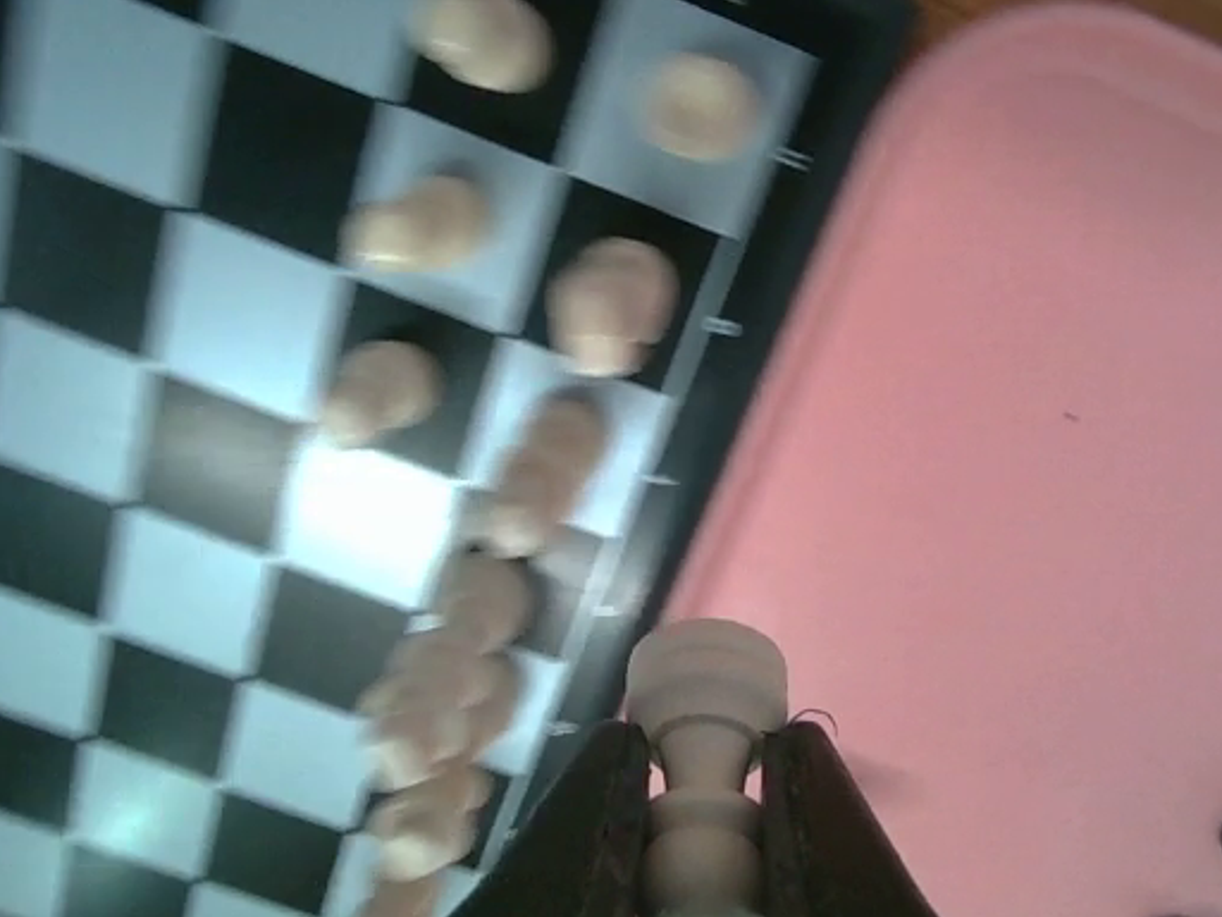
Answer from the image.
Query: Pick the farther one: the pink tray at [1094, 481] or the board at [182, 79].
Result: the pink tray
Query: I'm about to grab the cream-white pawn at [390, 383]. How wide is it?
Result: 0.023 metres
